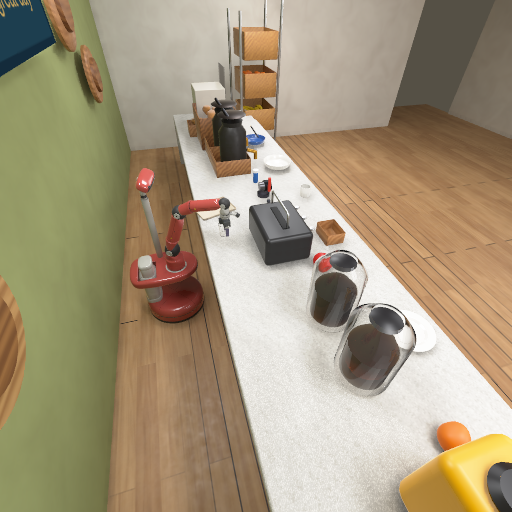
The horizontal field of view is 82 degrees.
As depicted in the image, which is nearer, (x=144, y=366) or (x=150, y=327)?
(x=144, y=366)

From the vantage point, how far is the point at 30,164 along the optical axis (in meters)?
1.466

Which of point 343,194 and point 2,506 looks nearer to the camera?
point 2,506

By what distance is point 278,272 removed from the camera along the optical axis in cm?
188.3

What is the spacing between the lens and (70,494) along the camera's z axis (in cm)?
127.8

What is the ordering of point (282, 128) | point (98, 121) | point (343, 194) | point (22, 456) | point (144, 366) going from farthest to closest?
point (282, 128) → point (343, 194) → point (98, 121) → point (144, 366) → point (22, 456)

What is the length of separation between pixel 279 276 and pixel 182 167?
138.79 inches

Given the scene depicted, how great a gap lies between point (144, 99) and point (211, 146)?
2.341 metres

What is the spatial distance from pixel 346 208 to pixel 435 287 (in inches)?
58.78

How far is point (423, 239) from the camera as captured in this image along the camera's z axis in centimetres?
340.8

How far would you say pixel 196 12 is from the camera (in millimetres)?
4226

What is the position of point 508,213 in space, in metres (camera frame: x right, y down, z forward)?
(3.297, -0.555, 3.833)

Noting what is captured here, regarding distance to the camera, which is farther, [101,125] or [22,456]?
[101,125]

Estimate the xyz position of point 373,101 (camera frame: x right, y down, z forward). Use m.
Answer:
(2.345, -3.083, 5.858)

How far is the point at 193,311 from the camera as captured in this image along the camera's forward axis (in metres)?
2.502

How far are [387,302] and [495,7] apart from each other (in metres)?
7.509

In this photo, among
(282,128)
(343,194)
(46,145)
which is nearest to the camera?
(46,145)

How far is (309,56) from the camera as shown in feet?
16.432

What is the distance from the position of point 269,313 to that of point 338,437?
2.185 ft

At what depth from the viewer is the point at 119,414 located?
196.9 cm

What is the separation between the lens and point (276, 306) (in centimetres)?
168.0

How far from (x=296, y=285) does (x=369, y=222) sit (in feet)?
7.424

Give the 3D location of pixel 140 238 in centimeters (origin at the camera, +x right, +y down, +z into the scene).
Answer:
(-132.4, -20.1, 336.5)
